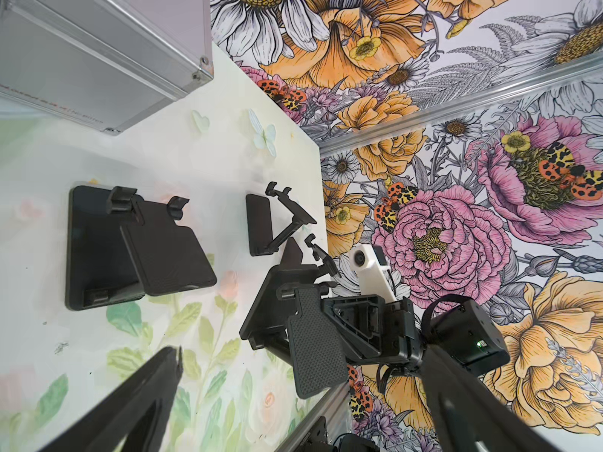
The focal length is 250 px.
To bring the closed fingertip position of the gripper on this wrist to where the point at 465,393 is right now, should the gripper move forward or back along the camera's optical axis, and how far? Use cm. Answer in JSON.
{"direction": "back", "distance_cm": 2.2}

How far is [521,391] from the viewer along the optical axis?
24.69 inches

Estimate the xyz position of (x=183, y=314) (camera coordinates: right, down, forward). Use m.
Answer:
(-0.157, 0.110, 0.343)

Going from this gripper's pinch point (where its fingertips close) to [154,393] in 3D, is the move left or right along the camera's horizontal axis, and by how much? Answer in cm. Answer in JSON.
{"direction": "left", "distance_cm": 4.7}

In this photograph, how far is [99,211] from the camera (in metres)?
0.269

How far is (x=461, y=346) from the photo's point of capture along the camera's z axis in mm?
304

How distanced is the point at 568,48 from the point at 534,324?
0.622 m

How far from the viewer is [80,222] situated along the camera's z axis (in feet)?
0.830

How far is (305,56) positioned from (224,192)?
331 millimetres

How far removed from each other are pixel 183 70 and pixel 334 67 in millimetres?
463

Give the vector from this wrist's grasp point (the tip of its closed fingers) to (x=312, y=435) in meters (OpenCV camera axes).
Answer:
(0.023, 0.368, 0.453)

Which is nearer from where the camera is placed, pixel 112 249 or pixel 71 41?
pixel 71 41

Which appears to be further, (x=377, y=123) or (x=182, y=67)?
(x=377, y=123)

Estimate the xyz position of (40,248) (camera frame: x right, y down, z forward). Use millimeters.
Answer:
(-231, 18, 227)

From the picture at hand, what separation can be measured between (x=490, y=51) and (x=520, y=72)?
0.502ft

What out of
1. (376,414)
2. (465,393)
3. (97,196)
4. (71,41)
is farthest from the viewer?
(376,414)

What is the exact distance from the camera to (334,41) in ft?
1.652

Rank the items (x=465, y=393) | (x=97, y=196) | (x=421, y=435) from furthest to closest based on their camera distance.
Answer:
(x=421, y=435) → (x=97, y=196) → (x=465, y=393)

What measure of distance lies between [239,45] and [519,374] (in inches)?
37.60

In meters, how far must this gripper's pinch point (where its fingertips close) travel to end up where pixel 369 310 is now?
0.235

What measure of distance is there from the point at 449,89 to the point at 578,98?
31.2 centimetres

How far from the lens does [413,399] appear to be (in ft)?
2.391

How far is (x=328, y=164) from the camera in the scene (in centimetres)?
92.1

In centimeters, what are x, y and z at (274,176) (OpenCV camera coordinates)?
(-6.4, -11.0, 59.5)

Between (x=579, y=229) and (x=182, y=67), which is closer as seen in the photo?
(x=182, y=67)

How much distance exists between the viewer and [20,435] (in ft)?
0.672

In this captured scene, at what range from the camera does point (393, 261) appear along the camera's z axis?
79.3 cm
